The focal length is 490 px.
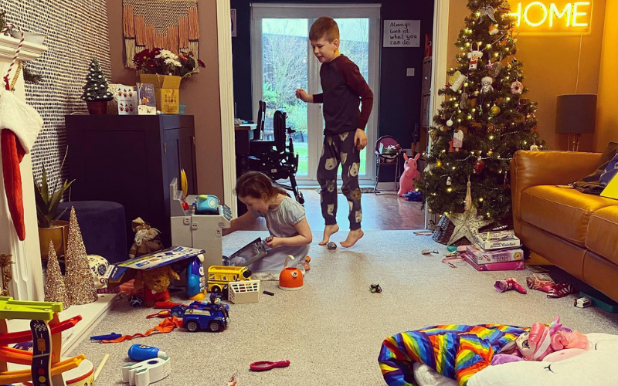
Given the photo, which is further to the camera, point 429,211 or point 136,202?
point 429,211

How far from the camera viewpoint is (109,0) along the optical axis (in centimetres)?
364

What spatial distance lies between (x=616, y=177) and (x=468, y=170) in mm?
988

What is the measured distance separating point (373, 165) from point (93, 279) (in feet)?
16.6

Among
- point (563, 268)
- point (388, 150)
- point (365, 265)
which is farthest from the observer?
point (388, 150)

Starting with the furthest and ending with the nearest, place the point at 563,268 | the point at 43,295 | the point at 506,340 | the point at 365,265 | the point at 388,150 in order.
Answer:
the point at 388,150 > the point at 365,265 > the point at 563,268 > the point at 43,295 > the point at 506,340

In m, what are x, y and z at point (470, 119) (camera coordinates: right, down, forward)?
(1.13, -0.52, 3.41)

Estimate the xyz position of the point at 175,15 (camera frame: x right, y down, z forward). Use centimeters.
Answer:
(-100, -134, 367)

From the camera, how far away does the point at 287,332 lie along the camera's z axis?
207 cm

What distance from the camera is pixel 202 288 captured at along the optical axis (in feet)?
8.16

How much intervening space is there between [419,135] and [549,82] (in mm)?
2750

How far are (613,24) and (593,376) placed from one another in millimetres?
3442

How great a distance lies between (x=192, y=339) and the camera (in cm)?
201

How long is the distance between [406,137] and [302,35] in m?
2.00

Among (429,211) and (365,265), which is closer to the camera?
(365,265)

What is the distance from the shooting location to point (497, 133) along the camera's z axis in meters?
3.40

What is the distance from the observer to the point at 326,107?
10.9 ft

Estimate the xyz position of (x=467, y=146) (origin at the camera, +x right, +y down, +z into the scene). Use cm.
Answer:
(113, -33, 348)

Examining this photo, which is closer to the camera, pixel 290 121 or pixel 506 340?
pixel 506 340

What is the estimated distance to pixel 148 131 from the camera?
9.06 feet

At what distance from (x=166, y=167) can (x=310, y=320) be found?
1292 millimetres

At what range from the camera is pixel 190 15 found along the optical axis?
367 cm

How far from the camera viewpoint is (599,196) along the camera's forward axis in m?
2.52
